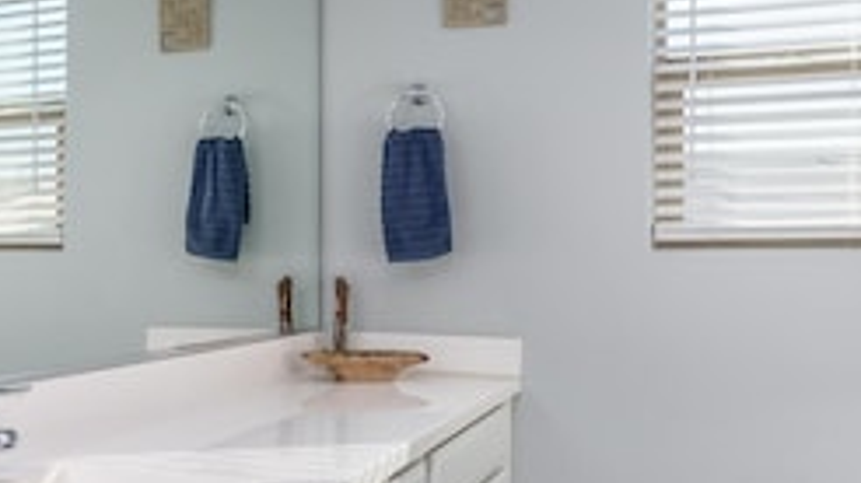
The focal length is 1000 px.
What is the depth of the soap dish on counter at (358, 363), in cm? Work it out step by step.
Opposite edges: (303, 357), (427, 357)
True size ~ 30.3 cm
Apparent size = 427 - 303 = 124 px
Distance = focal length * true size / apparent size = 1000 * 30.3 / 124 = 244.4 cm
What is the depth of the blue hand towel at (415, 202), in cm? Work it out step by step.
Opposite edges: (406, 126), (419, 263)
True size ~ 34.3 cm
Apparent size = sqrt((419 - 406)**2 + (263 - 126)**2) = 138 px
Distance = focal length * true size / apparent size = 1000 * 34.3 / 138 = 248.6 cm
